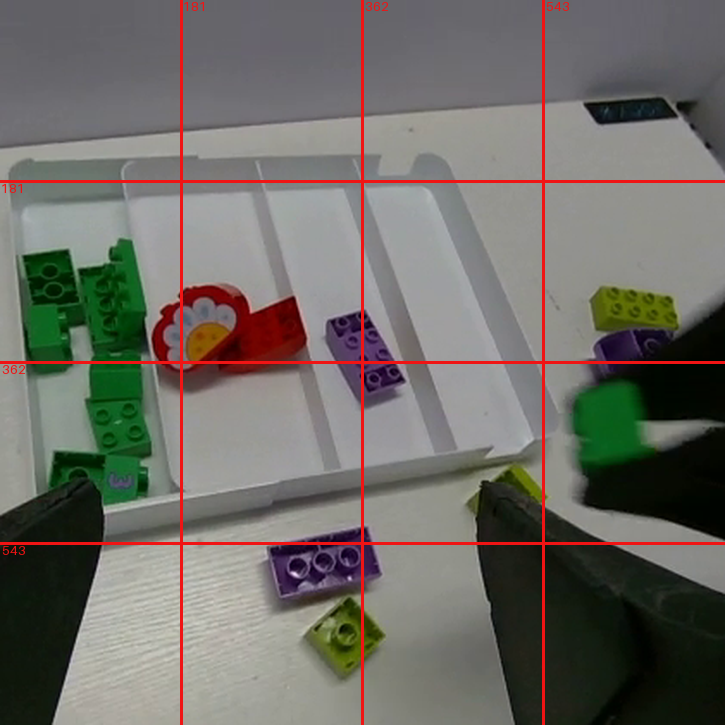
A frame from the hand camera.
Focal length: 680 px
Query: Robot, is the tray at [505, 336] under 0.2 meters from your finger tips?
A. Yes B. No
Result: B
